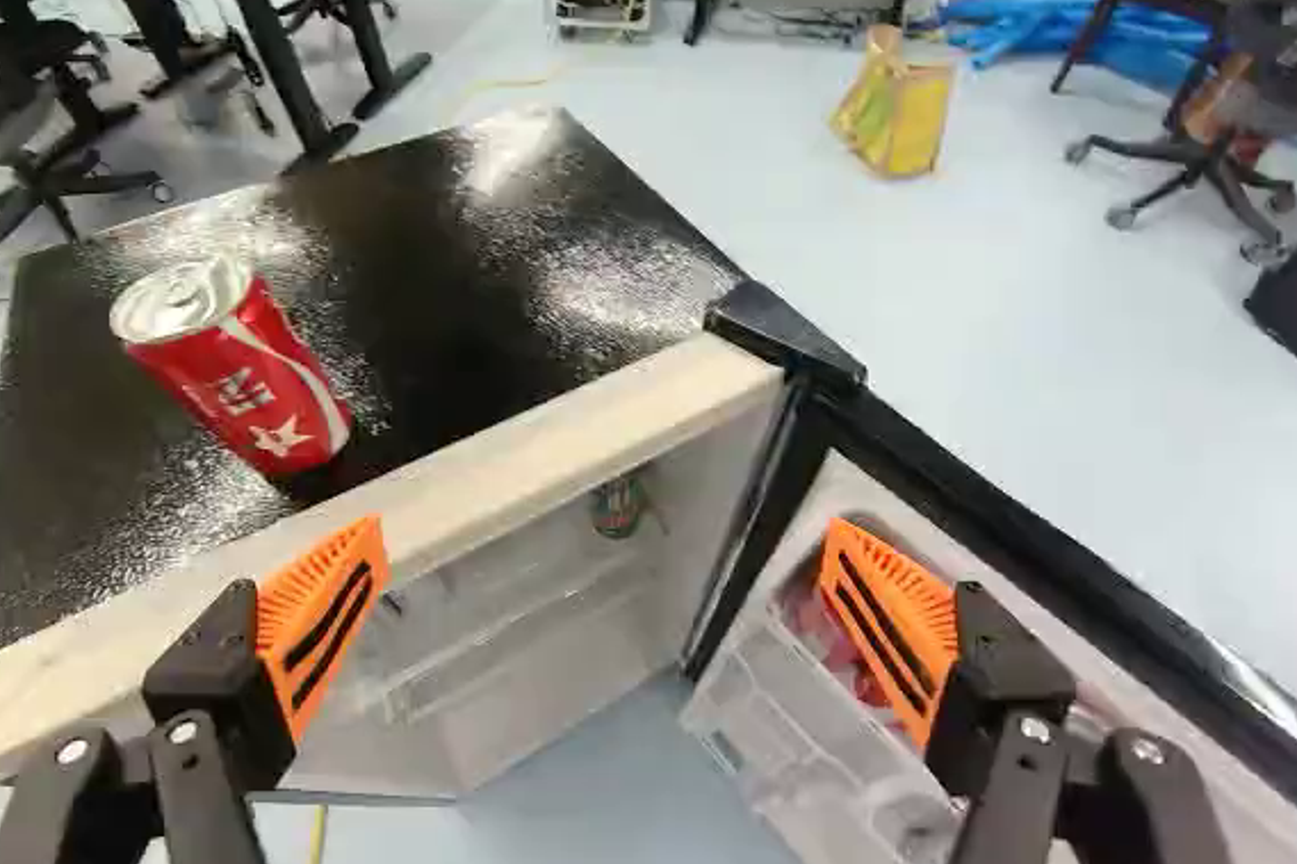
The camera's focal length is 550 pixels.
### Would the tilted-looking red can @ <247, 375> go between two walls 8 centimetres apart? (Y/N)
Y.

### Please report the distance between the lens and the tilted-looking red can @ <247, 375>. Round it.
~0.26 metres.

